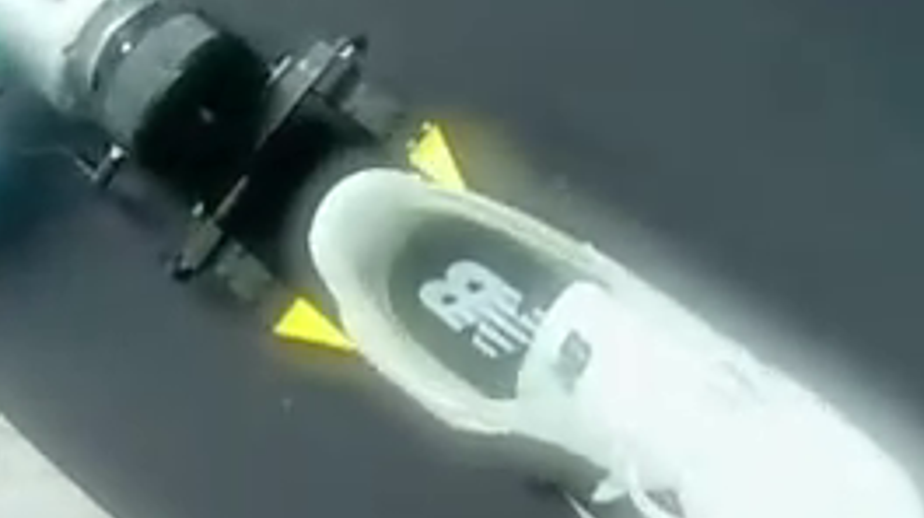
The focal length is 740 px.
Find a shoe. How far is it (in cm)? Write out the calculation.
Pixel: (712, 481)
Edges: (560, 480), (675, 305)
Size in the image = √((675 - 560)² + (480 - 305)²) = 209 px
Actual size ≈ 7.9 cm
Distance from the camera = focal length × actual size / size in the image = 740 × 7.9 / 209 = 28.0 cm
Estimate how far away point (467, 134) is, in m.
0.366
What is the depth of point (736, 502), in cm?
27.1
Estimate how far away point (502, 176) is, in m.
0.363
